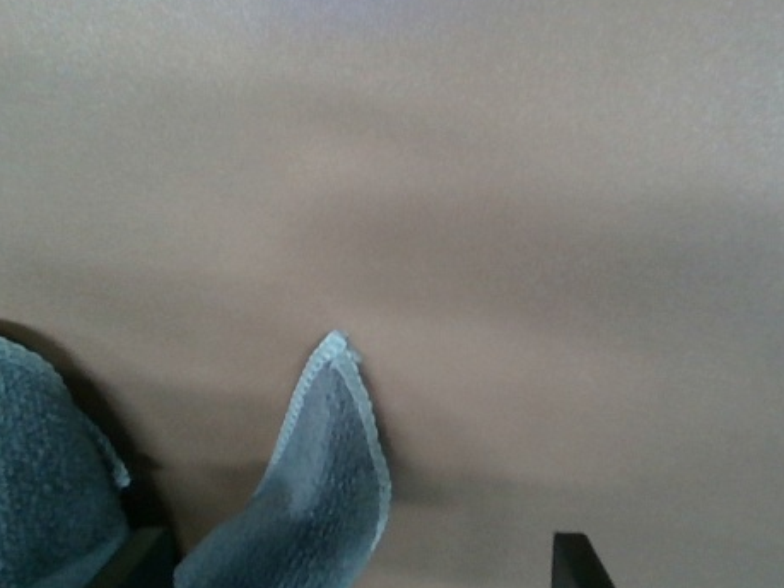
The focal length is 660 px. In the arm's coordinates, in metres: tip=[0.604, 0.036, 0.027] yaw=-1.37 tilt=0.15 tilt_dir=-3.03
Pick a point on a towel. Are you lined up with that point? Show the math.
Towel: at (280, 578)
Spot straight below the gripper: (372, 511)
Error right in the picture ≈ -0.022 m
Error up in the picture ≈ -0.008 m
Picture right, in the arm's axes = (cos(yaw), sin(yaw)) = (cos(-1.37), sin(-1.37)) = (0.199, -0.980)
Picture up, in the arm's axes = (-sin(yaw), cos(yaw)) = (0.980, 0.199)
Move = error right × picture right + error up × picture up = -0.022 × (0.199, -0.980) + (-0.008) × (0.980, 0.199) = (-0.012, 0.020) m
Goal = tip + move = (0.604, 0.036) + (-0.012, 0.020) = (0.592, 0.056) m
Length of the move = √((-0.012)² + 0.020²) = 0.023 m
Lined up (within 0.02 m)? 0.023 ≥ 0.02, so no
